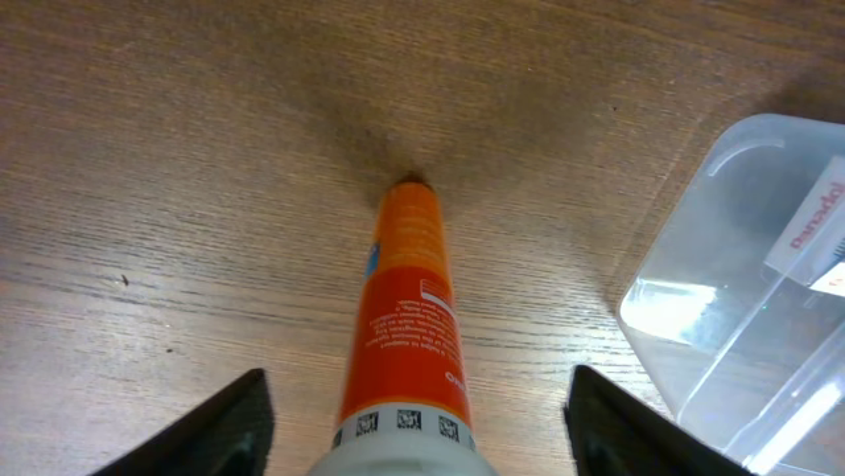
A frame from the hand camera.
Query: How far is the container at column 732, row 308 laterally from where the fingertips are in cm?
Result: Right 15.8 cm
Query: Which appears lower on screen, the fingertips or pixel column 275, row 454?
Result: Pixel column 275, row 454
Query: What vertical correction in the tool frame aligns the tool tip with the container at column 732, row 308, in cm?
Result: Down 5.5 cm
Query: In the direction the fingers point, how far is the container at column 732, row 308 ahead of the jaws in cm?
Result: 10.9 cm
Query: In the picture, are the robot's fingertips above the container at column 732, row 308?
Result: No
